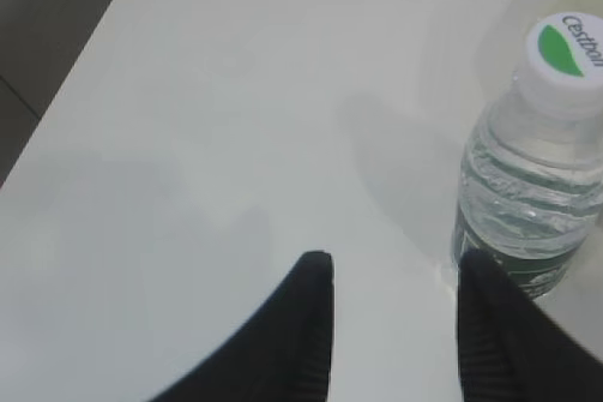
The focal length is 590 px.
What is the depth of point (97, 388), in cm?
29.6
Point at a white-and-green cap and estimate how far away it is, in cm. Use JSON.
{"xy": [573, 72], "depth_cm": 17.1}
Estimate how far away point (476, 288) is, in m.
0.100
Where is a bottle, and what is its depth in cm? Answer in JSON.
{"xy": [540, 154], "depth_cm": 20.4}
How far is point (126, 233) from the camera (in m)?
0.344
